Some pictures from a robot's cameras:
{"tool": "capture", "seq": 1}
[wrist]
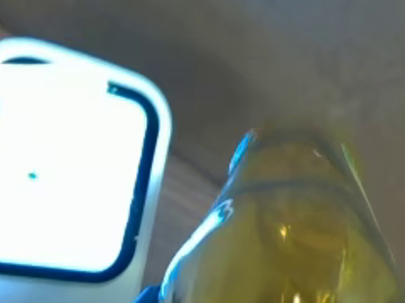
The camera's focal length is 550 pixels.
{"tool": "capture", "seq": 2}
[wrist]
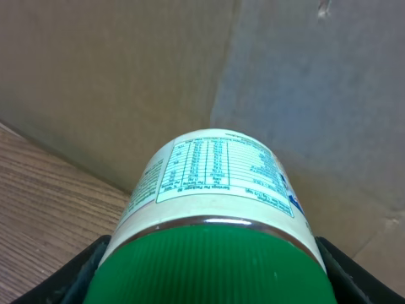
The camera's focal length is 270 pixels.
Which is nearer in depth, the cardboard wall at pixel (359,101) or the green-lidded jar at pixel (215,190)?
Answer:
the green-lidded jar
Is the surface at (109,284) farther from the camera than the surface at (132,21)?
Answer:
no
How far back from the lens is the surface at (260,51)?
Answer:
155 mm
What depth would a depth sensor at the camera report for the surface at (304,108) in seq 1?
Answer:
297 mm
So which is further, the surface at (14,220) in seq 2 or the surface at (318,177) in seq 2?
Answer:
the surface at (14,220) in seq 2
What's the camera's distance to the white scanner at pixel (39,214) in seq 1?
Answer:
224 mm
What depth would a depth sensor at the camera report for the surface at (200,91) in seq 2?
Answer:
190 mm
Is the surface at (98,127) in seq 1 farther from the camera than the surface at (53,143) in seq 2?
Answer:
no
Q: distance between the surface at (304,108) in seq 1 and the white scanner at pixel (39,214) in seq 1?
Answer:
146 mm
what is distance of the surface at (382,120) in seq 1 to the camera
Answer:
282 mm
